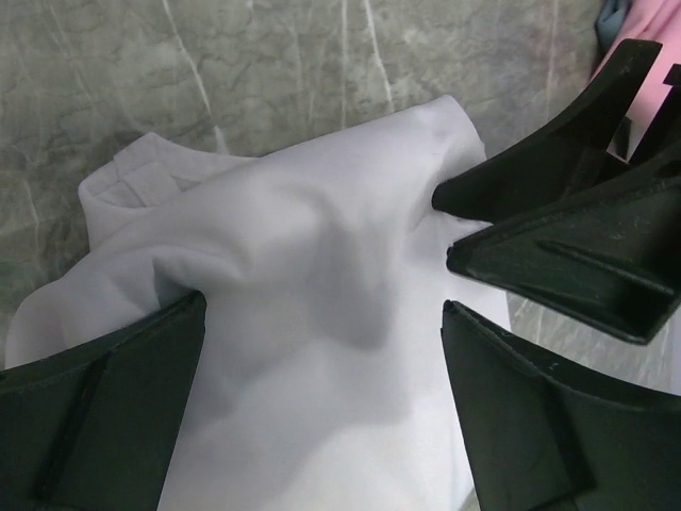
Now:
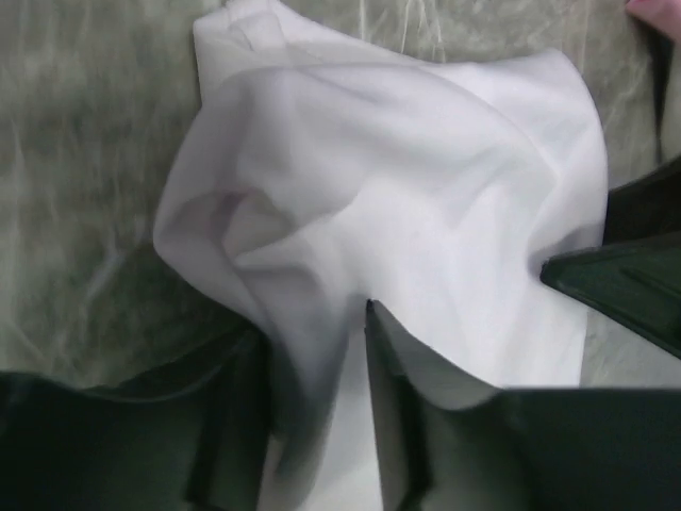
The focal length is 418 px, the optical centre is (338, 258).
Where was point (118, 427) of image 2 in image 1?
on the gripper
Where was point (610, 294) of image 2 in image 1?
moved
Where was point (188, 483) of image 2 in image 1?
on the gripper
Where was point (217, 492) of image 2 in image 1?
on the gripper
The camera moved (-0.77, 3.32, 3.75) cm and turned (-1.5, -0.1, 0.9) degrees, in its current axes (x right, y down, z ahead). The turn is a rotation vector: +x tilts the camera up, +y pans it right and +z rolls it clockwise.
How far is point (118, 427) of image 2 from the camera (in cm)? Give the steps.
In image 1: it moves with the camera, so can't triangulate
Estimated depth ≈ 4.7 cm
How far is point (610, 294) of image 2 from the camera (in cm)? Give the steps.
In image 1: it moved, so can't triangulate
Estimated depth ≈ 19.6 cm
